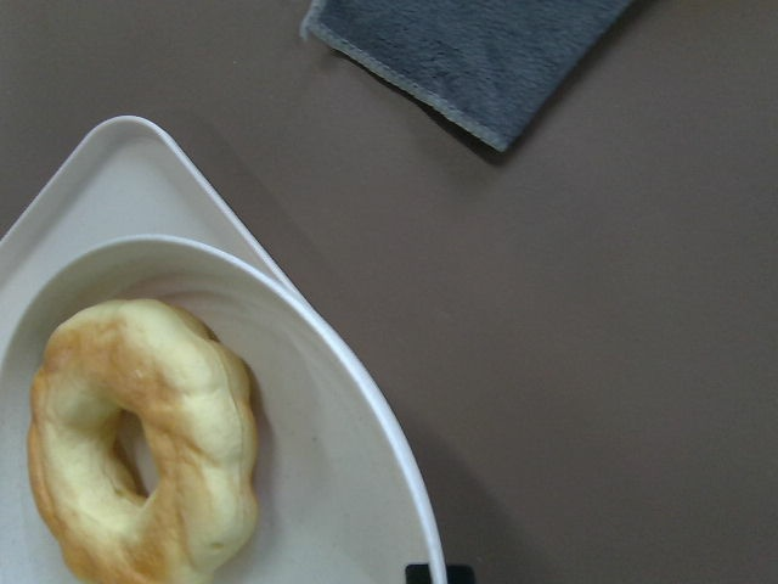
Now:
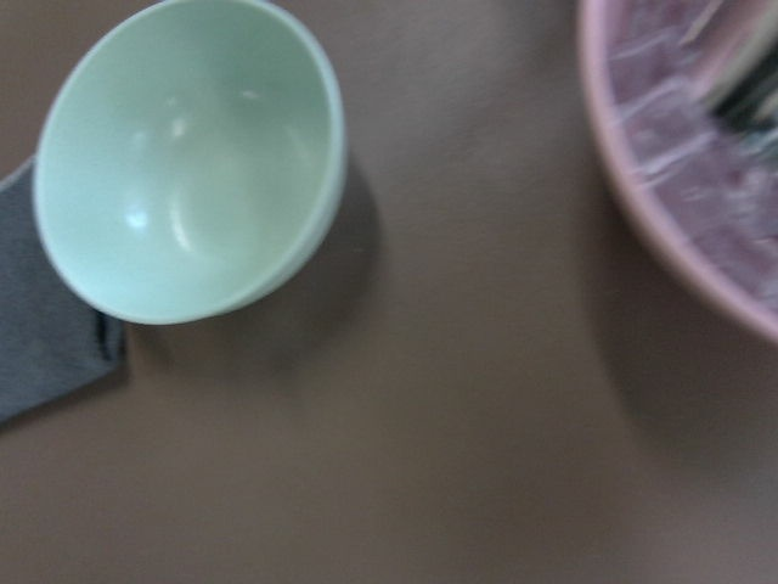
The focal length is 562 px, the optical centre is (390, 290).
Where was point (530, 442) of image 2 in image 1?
out of view
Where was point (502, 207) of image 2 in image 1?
out of view
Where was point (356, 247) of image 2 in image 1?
out of view
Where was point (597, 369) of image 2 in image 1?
out of view
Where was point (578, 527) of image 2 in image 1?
out of view
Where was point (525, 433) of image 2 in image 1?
out of view
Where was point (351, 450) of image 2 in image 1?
out of view
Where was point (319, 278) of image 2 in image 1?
out of view
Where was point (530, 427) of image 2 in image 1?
out of view
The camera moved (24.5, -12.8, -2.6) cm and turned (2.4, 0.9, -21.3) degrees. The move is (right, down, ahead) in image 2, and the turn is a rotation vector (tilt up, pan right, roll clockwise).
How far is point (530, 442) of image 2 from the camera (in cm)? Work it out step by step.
Same point in image 1: out of view, so can't triangulate
Depth ≈ 25.7 cm
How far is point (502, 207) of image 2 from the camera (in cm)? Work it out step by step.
Same point in image 1: out of view, so can't triangulate
Depth ≈ 27.2 cm
